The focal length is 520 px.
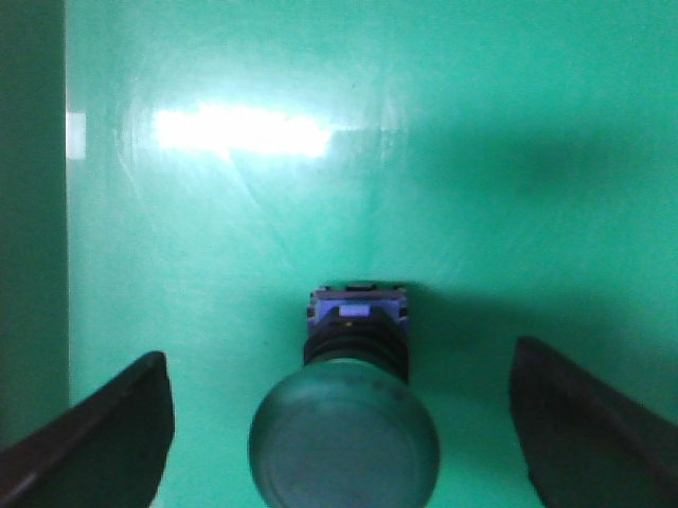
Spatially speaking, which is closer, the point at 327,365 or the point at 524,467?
the point at 327,365

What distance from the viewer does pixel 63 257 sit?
18.5cm

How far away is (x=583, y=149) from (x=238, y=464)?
0.161 m

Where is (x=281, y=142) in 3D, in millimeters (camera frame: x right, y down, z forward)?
(-18, -33, 175)

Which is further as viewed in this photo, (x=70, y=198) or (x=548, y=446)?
(x=70, y=198)

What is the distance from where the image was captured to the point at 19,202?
0.568 feet

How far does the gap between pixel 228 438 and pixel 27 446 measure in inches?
4.78

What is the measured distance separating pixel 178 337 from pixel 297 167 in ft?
0.243

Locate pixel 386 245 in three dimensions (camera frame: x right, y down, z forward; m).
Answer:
(0.017, 0.001, 0.176)

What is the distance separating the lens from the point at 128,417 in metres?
0.093

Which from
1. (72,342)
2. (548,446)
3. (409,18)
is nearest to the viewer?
(548,446)

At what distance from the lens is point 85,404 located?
89mm

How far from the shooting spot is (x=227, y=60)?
173 millimetres

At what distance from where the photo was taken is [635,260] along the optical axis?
0.168 metres

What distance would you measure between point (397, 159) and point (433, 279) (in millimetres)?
42

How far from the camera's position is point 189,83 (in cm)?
17.5

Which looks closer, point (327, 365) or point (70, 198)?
point (327, 365)

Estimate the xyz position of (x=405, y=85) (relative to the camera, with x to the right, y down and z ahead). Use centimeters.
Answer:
(2.2, -5.1, 16.9)

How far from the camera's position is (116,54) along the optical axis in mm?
176

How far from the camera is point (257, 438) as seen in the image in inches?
4.31

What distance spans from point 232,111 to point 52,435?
0.120m

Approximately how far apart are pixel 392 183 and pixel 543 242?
0.173 feet

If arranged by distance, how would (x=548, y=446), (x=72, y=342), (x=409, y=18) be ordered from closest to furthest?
(x=548, y=446), (x=409, y=18), (x=72, y=342)
